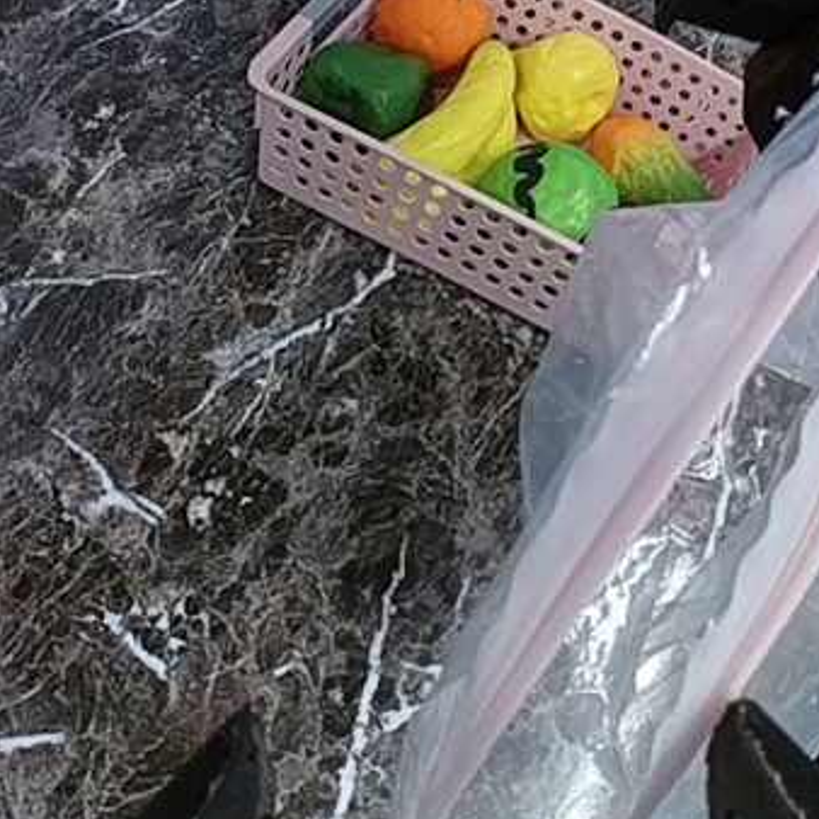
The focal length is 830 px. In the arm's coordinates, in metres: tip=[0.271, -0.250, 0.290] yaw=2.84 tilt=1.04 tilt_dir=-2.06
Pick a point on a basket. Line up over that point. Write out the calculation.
Basket: at (321, 161)
Spot straight below the gripper: (303, 781)
Offset right in the image ≈ -0.020 m, ignoring height (the point only appears right of the landing spot because of the viewpoint)
Offset up in the image ≈ 0.299 m
Image right, in the arm's axes = (cos(yaw), sin(yaw)) = (cos(2.84), sin(2.84)) = (-0.955, 0.297)
Image up, in the arm's axes = (-sin(yaw), cos(yaw)) = (-0.297, -0.955)
Move = offset right × image right + offset up × image up = -0.020 × (-0.955, 0.297) + 0.299 × (-0.297, -0.955) = (-0.070, -0.291) m
Goal = tip + move = (0.271, -0.250) + (-0.070, -0.291) = (0.201, -0.541) m
Distance to move = √((-0.070)² + (-0.291)²) = 0.299 m
Lined up already (within 0.02 m)? 0.299 ≥ 0.02, so no
